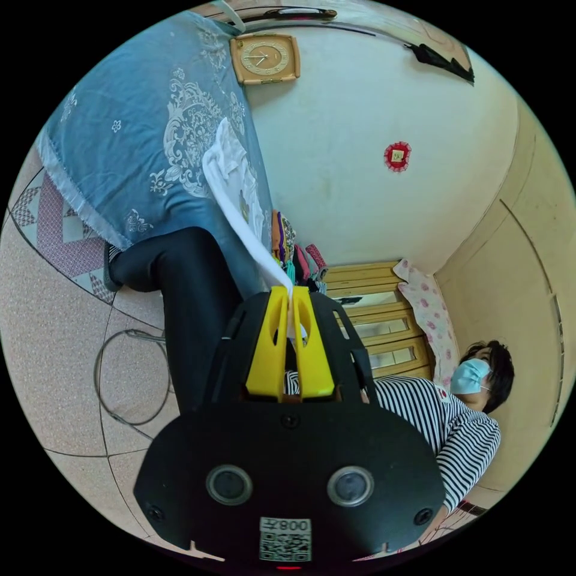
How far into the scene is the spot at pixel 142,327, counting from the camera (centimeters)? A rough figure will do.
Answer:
Around 66 cm.
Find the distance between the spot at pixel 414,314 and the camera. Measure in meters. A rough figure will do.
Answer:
1.85 m from the camera.
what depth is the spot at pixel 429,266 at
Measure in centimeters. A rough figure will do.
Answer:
256 cm, roughly.
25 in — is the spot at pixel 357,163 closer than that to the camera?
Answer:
No
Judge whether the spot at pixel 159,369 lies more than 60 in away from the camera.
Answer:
No
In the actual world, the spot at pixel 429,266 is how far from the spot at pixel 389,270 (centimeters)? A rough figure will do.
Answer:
123 cm
